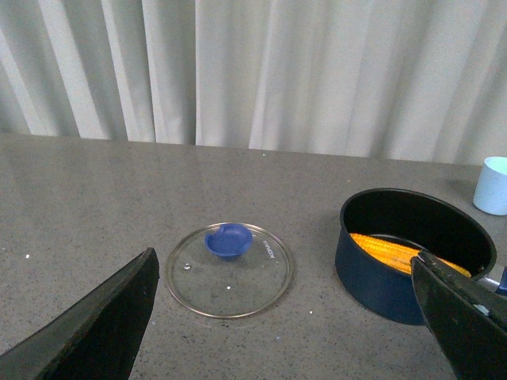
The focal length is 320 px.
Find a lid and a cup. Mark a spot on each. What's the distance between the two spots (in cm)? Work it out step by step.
Lid: pixel (230, 269), depth ≈ 42.3 cm
Cup: pixel (489, 198), depth ≈ 53.2 cm
Difference in the image plane ≈ 44.3 cm
Depth difference = 53.2 - 42.3 = 10.9 cm
Distance = √(difference in the image plane² + depth difference²) = √(44.3² + 10.9²) = 45.6 cm
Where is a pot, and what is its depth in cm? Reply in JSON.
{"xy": [409, 218], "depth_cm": 45.1}
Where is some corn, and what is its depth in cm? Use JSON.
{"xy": [394, 255], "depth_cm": 39.9}
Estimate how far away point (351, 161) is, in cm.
70.9
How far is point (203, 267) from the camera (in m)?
0.425
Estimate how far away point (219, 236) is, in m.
0.409
